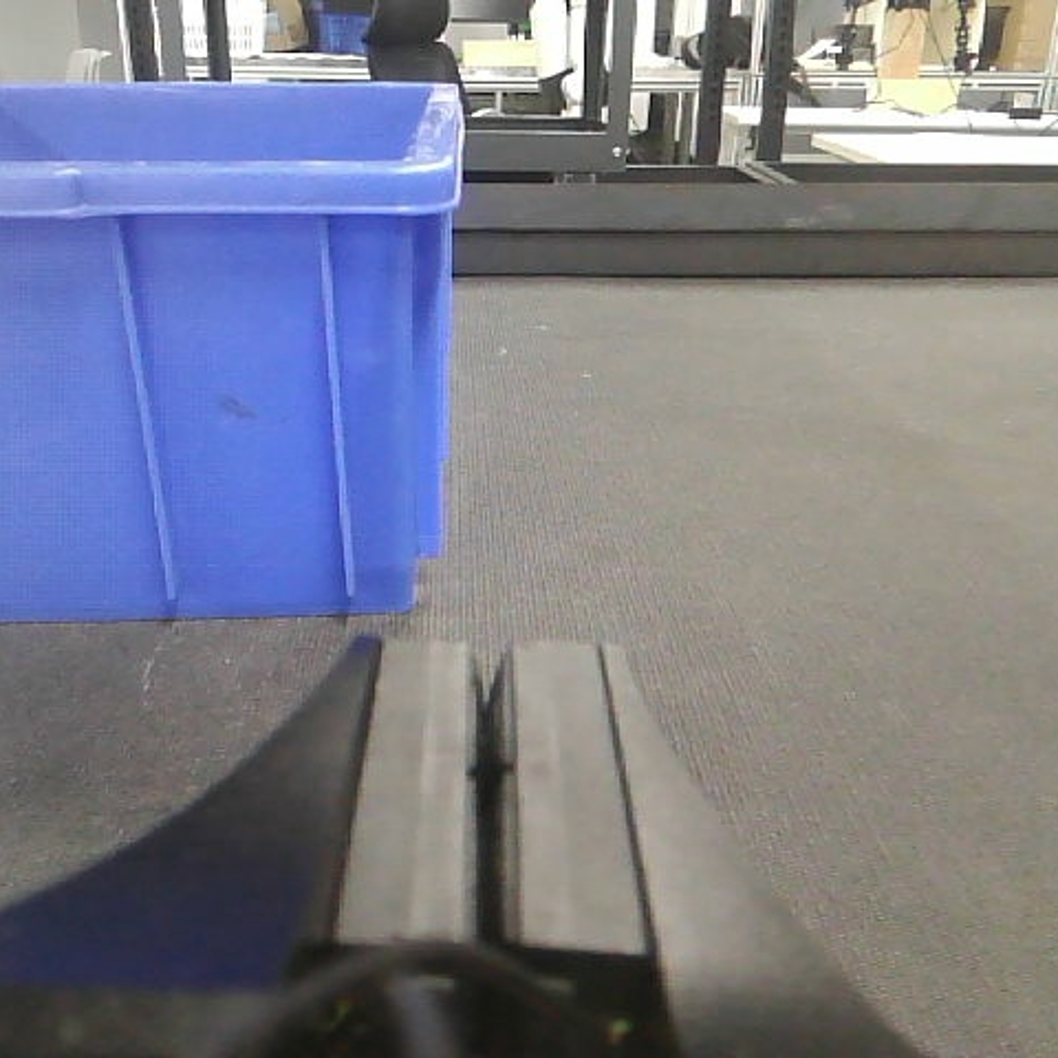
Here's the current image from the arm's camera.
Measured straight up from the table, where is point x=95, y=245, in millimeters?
145 mm
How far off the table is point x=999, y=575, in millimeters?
0 mm
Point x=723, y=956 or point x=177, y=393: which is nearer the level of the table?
Point x=177, y=393
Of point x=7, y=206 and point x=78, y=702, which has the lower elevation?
Point x=78, y=702
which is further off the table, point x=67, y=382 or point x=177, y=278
Point x=177, y=278
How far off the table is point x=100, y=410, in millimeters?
88 mm
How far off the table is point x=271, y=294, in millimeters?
129 mm
